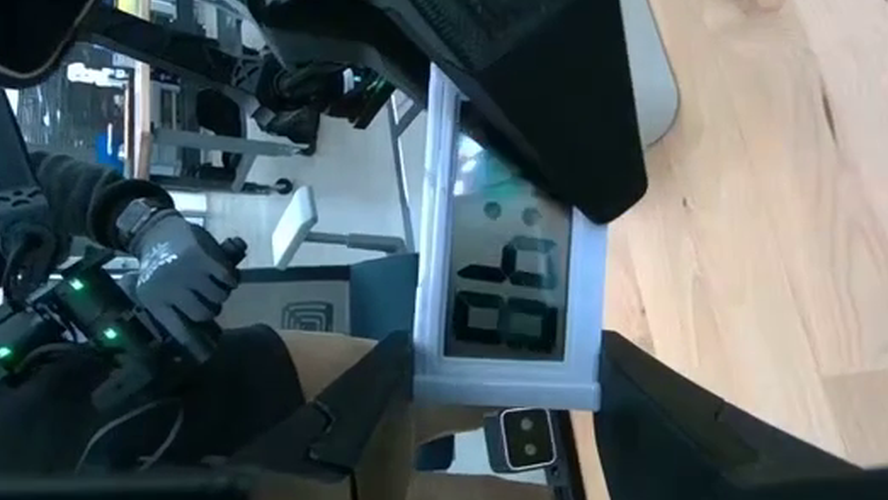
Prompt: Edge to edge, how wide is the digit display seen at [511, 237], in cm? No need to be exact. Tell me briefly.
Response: It's about 2 cm across.

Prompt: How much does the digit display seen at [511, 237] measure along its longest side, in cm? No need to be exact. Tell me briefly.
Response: Roughly 3 cm.

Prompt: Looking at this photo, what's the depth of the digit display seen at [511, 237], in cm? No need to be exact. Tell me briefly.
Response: Its depth is about 10 cm.

